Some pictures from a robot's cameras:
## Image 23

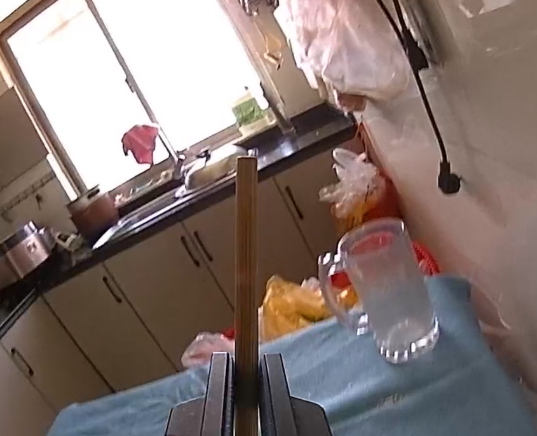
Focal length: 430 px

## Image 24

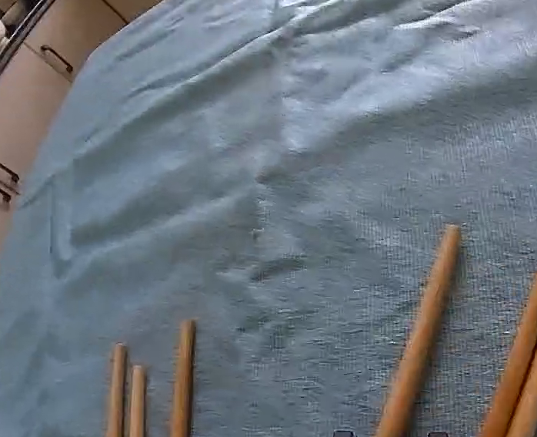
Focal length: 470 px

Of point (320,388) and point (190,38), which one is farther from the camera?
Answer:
point (190,38)
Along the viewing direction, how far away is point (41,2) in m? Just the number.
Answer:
1.201
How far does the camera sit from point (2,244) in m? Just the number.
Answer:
0.384
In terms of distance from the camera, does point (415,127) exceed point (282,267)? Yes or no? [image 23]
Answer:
no
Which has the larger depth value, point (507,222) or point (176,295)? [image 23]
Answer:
point (176,295)
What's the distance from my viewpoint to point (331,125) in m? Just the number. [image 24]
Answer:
0.199
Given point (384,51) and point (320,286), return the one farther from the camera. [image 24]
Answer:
point (384,51)
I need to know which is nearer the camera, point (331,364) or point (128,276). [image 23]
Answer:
point (331,364)
